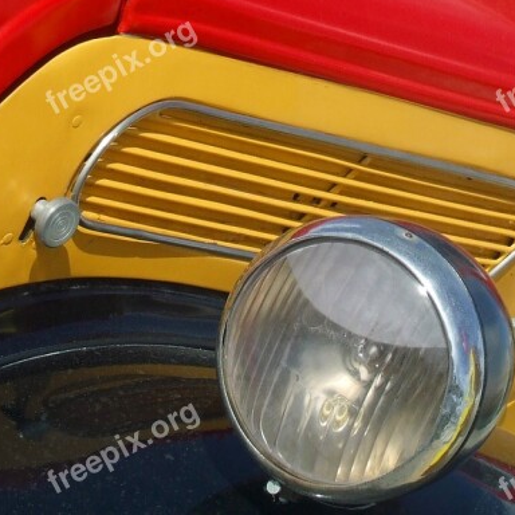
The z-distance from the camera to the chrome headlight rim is 1.20 metres.
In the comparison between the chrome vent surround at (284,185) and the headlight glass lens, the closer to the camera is the headlight glass lens.
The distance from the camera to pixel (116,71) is 1.39 metres.
